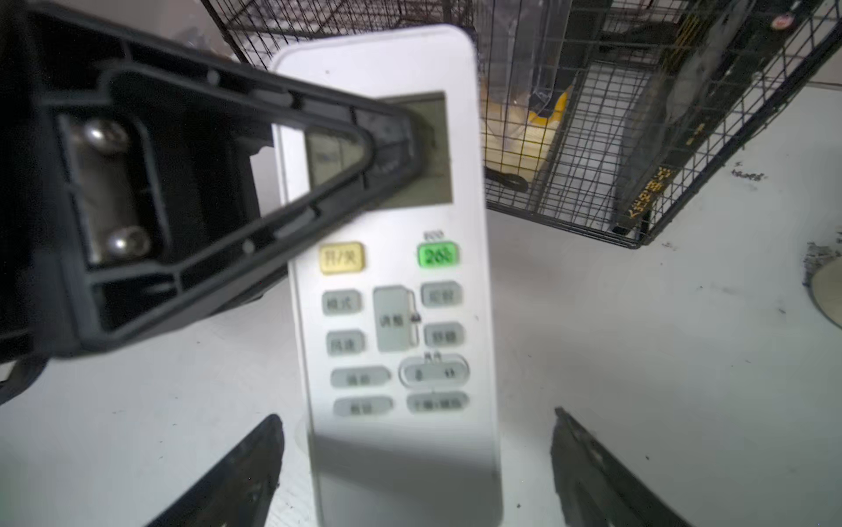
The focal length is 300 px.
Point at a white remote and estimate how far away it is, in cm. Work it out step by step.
Position in the image: (390, 286)
Edges: (292, 291), (488, 274)
Size in pixels = sqrt((488 - 292)^2 + (291 - 274)^2) = 197 px
Actual size: about 5.2 cm
Distance = focal length * actual size / size in pixels = 300 * 5.2 / 197 = 7.9 cm
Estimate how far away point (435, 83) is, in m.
0.075
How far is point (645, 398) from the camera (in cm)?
21.8
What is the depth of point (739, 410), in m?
0.207
